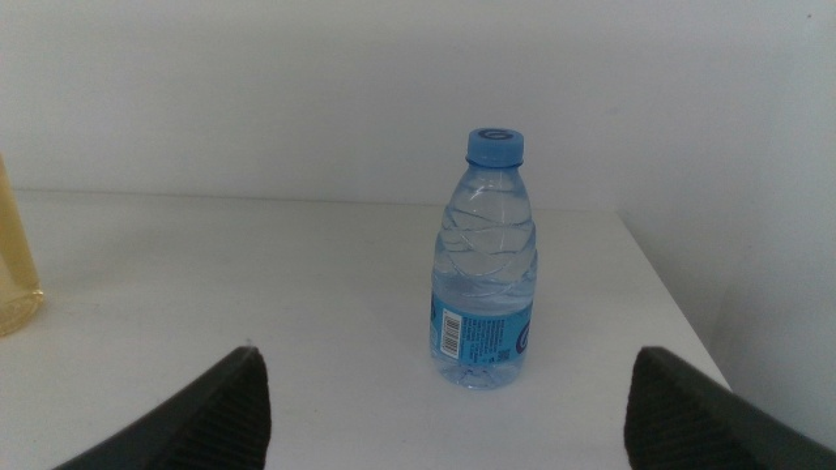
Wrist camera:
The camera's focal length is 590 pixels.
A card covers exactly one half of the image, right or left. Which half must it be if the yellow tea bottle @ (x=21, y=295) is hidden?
left

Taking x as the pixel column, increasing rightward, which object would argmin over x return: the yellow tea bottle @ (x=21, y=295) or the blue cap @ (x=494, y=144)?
the yellow tea bottle

